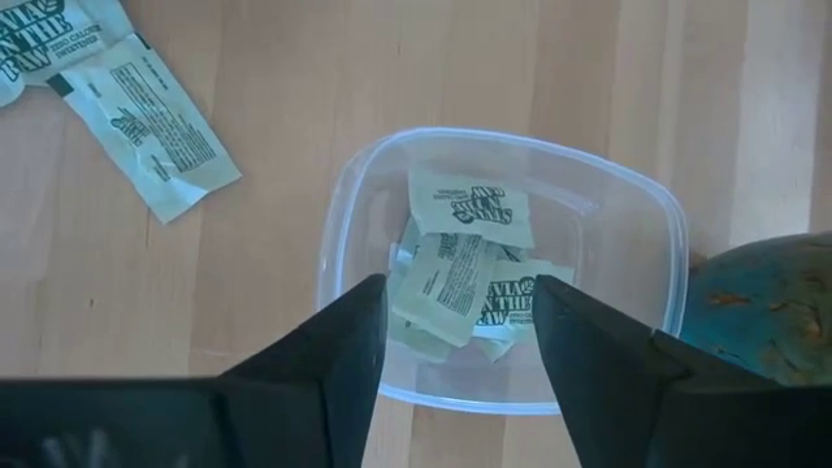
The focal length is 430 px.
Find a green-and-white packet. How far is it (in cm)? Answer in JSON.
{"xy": [56, 31], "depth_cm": 14.4}
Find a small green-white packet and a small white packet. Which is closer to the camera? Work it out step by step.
Small green-white packet: at (120, 89), depth ≈ 15.0 cm
Small white packet: at (460, 206), depth ≈ 17.6 cm
Compare the depths: 15.0 < 17.6
Closer: small green-white packet
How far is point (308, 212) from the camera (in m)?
0.174
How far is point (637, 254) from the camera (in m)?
0.228
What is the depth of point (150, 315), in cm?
15.6
